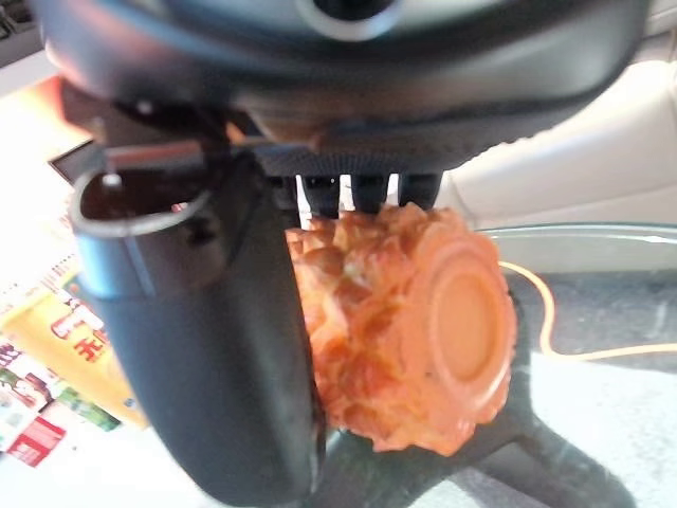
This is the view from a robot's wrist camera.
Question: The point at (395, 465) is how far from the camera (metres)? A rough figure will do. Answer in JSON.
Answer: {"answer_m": 0.19}

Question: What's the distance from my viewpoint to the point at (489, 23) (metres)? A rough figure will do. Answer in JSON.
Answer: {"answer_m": 0.04}

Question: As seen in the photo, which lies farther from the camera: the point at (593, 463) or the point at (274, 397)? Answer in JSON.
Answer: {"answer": "point at (593, 463)"}

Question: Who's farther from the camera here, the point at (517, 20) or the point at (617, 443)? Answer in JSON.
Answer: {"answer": "point at (617, 443)"}

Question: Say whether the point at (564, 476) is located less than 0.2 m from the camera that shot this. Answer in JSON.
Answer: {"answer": true}

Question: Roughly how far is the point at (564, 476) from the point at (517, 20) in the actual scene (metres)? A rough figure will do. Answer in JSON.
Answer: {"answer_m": 0.17}

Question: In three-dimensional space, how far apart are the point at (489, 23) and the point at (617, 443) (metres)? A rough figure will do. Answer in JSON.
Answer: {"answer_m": 0.17}

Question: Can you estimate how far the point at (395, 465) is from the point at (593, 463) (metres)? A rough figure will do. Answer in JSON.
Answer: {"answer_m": 0.10}

